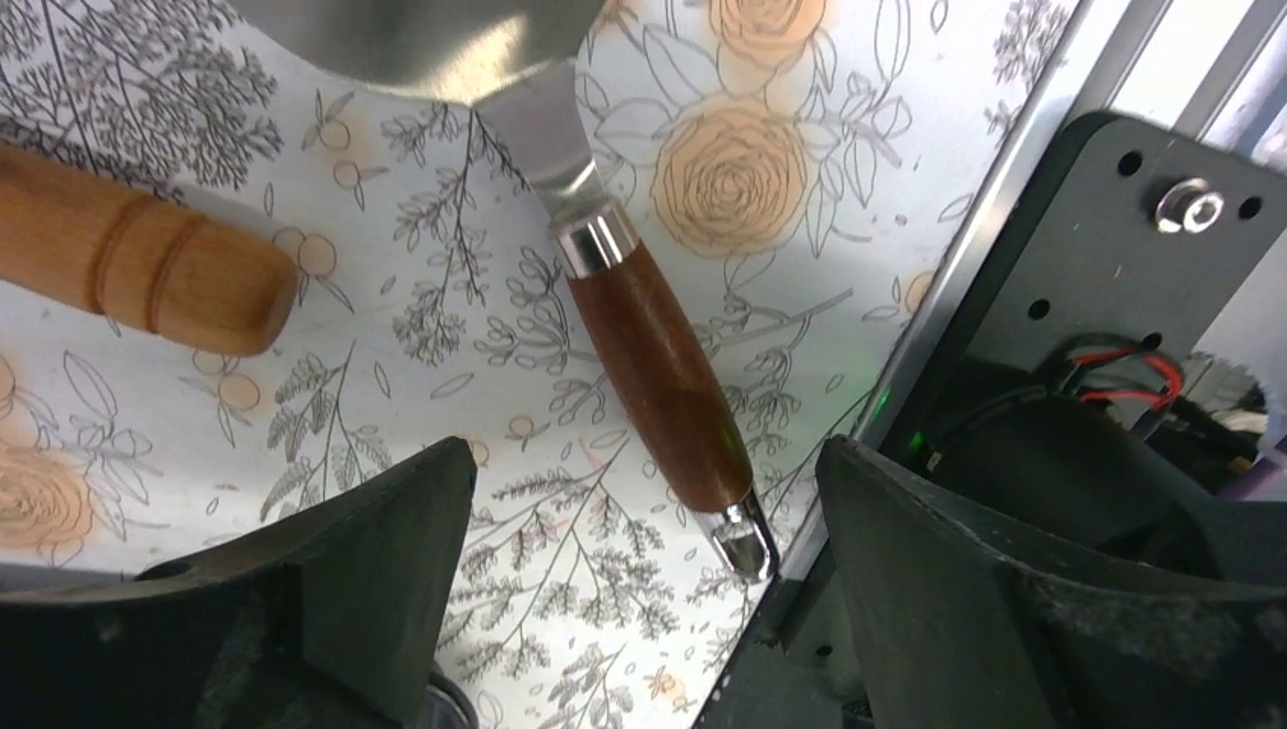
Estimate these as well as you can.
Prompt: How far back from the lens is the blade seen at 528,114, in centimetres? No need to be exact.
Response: Around 15cm.

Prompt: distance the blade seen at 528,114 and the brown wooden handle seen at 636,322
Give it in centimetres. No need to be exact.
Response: 5cm or so.

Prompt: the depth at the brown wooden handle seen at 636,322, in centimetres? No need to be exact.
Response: About 16cm.

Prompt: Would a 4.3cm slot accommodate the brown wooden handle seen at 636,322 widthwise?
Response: yes

